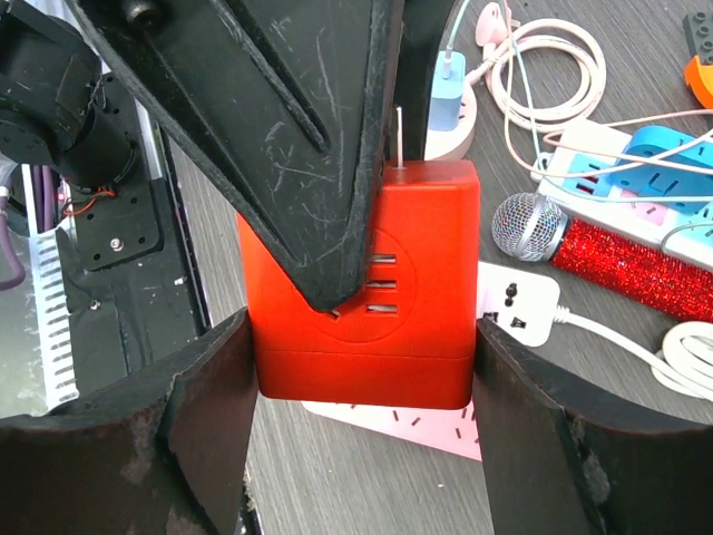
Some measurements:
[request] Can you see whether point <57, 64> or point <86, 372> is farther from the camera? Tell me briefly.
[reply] For point <57, 64> versus point <86, 372>, the deeper object is point <86, 372>.
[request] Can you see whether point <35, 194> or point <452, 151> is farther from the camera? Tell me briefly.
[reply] For point <35, 194> versus point <452, 151>, the deeper object is point <35, 194>.
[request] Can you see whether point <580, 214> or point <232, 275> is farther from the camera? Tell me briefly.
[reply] For point <580, 214> versus point <232, 275>, the deeper object is point <232, 275>.
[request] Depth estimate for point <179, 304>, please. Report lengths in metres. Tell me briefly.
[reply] In camera coordinates, point <179, 304> has a depth of 0.398m.
